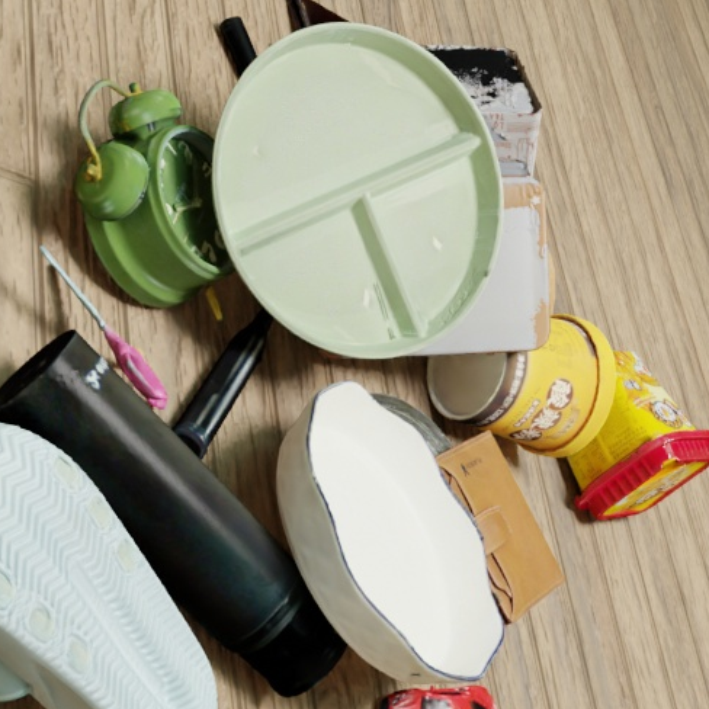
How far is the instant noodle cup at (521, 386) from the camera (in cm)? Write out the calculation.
Edge pixels: (426, 383), (616, 383)
Physical size ≈ 15.3 cm
Size in pixels = 616 - 426 = 190 px
Focal length ≈ 1330 px
Distance from the camera = focal length * physical size / size in pixels = 1330 * 15.3 / 190 = 107.1 cm
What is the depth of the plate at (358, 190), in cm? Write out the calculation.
Edge pixels: (360, 23), (362, 360)
Physical size ≈ 22.9 cm
Size in pixels = sqrt((362 - 360)^2 + (360 - 23)^2) = 337 px
Distance from the camera = focal length * physical size / size in pixels = 1330 * 22.9 / 337 = 90.4 cm
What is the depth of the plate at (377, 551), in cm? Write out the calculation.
Edge pixels: (316, 394), (481, 679)
Physical size ≈ 20.8 cm
Size in pixels = sqrt((481 - 316)^2 + (679 - 394)^2) = 329 px
Distance from the camera = focal length * physical size / size in pixels = 1330 * 20.8 / 329 = 84.1 cm
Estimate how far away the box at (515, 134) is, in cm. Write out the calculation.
Edge pixels: (497, 49), (483, 352)
Physical size ≈ 23.1 cm
Size in pixels = sqrt((497 - 483)^2 + (352 - 49)^2) = 303 px
Distance from the camera = focal length * physical size / size in pixels = 1330 * 23.1 / 303 = 101.4 cm
